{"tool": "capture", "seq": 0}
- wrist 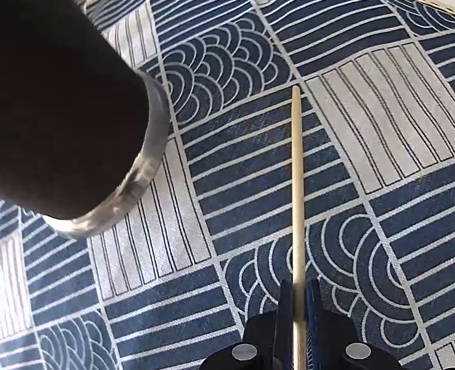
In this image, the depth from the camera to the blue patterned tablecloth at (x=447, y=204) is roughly 110 mm.
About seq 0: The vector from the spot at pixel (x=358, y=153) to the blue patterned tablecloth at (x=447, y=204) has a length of 46 mm.
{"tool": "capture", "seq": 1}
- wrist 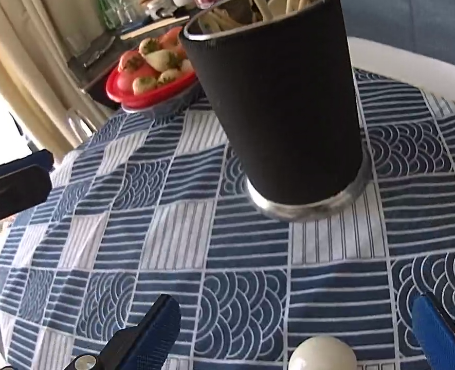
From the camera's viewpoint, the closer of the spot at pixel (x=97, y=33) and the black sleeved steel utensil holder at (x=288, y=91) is the black sleeved steel utensil holder at (x=288, y=91).
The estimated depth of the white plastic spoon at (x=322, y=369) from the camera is 162 mm.
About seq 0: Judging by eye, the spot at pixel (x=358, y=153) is 131 mm from the camera.
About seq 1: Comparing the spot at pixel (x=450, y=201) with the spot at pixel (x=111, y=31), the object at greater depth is the spot at pixel (x=111, y=31).
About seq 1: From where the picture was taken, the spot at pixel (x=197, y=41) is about 168 mm away.
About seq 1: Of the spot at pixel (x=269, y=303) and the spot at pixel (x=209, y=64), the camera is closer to the spot at pixel (x=209, y=64).
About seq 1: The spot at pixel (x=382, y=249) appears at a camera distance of 207 mm.
